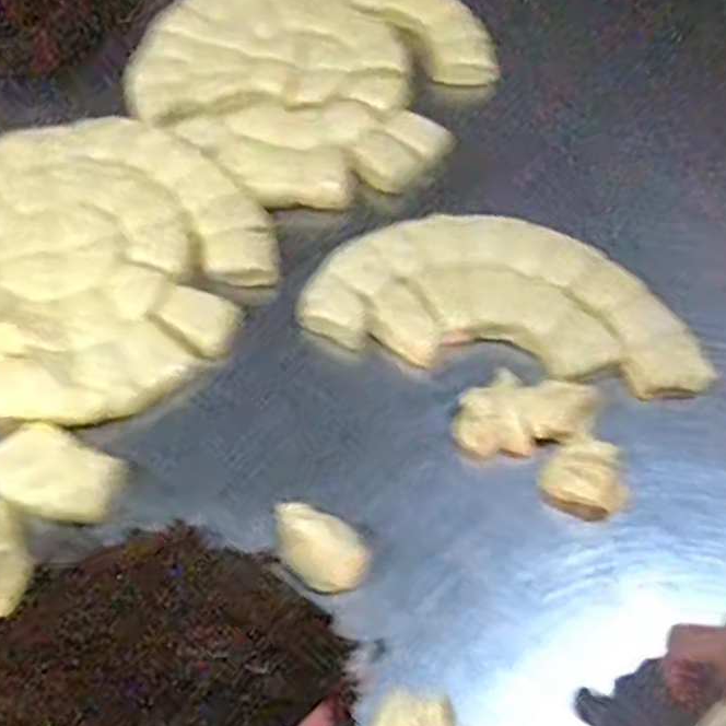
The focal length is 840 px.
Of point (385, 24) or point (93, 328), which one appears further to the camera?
point (385, 24)

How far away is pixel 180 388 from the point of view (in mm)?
682

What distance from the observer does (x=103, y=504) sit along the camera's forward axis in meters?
0.613

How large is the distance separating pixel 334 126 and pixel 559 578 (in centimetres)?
48.3

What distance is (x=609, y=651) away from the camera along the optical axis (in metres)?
0.561

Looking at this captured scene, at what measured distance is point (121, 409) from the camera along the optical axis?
0.664 meters

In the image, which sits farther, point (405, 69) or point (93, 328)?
point (405, 69)

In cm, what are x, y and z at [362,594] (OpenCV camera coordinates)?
(0.0, 16.1, 58.2)

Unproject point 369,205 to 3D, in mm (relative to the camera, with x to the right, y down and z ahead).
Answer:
(6, -150, 803)

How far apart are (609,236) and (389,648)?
0.419 m

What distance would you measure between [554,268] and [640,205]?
0.093 metres

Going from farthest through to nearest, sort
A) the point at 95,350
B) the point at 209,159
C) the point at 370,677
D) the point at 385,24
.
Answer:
the point at 385,24
the point at 209,159
the point at 95,350
the point at 370,677

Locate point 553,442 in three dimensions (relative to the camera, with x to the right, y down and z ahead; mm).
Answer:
(146, 61, 638)

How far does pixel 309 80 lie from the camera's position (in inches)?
34.11

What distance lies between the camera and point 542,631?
22.33 inches

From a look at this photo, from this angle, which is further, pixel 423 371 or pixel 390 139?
pixel 390 139

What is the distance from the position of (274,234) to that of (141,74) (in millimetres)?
258

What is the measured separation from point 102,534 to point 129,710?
13.4 centimetres

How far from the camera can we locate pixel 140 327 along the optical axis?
702 mm

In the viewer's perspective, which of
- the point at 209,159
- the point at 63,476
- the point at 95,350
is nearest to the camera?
the point at 63,476

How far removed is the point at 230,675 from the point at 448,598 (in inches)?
6.14

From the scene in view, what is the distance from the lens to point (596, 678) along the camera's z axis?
1.803 ft

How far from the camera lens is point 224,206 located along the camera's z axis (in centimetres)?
76.6
